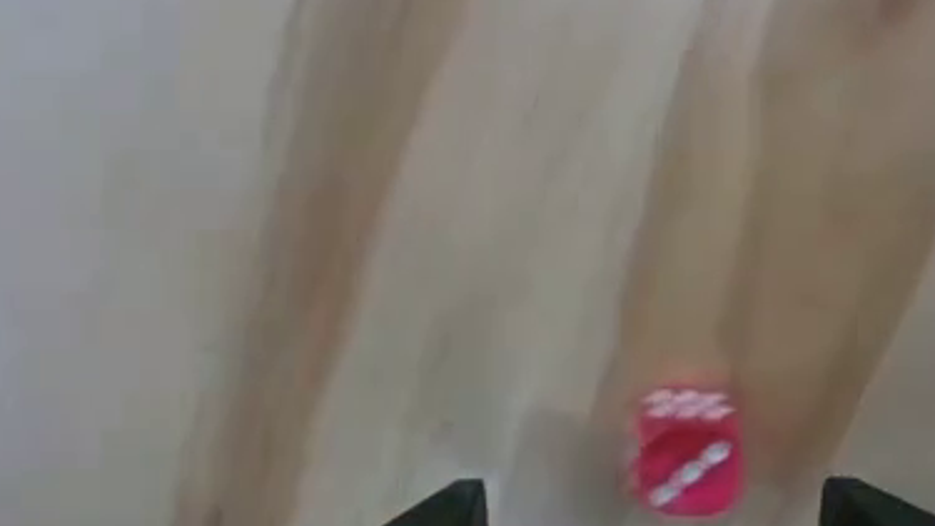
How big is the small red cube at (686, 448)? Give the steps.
Real size ≈ 1.9 cm
Endpoints: (686, 385), (686, 517)
Size in the image = 517 - 385 = 132 px
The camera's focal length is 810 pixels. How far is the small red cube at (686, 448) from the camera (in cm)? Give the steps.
Depth = focal length × real size / size in the image = 810 × 1.9 / 132 = 11.7 cm
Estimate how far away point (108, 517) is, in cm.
11.9
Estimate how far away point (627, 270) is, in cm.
10.9
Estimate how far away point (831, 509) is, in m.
0.103
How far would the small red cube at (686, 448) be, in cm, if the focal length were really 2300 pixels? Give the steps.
Depth = focal length × real size / size in the image = 2300 × 1.9 / 132 = 33.1 cm
